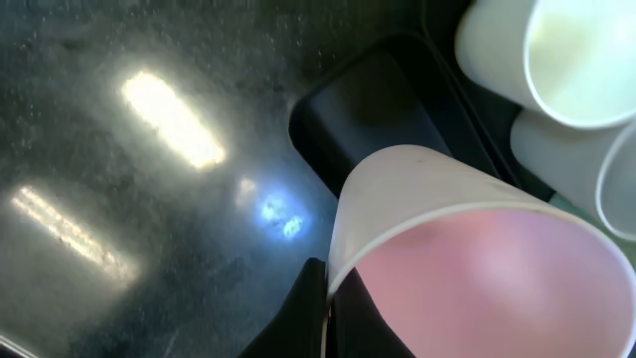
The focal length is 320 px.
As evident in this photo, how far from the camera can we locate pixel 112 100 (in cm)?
19.7

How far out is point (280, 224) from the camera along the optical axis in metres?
0.24

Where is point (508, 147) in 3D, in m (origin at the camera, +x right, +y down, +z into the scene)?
(0.136, -0.022, 0.221)

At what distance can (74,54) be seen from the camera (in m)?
0.19

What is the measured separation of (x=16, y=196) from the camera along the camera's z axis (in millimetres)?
208

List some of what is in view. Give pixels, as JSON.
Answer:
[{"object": "pink cup", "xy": [477, 268]}]

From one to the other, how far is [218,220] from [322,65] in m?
0.13

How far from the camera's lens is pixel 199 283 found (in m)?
0.25

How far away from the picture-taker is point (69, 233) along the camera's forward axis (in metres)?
0.22

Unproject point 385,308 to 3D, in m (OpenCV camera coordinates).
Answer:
(0.029, 0.051, 0.126)

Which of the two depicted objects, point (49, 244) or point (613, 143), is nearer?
point (613, 143)

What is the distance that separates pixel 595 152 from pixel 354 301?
152 mm

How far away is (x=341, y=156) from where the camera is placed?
0.22 m

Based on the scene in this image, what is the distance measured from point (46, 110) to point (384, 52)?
0.690ft

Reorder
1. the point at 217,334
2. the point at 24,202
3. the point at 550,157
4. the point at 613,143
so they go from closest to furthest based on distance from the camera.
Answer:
the point at 613,143, the point at 550,157, the point at 24,202, the point at 217,334

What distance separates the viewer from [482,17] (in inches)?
6.21

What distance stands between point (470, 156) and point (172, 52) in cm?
20.7
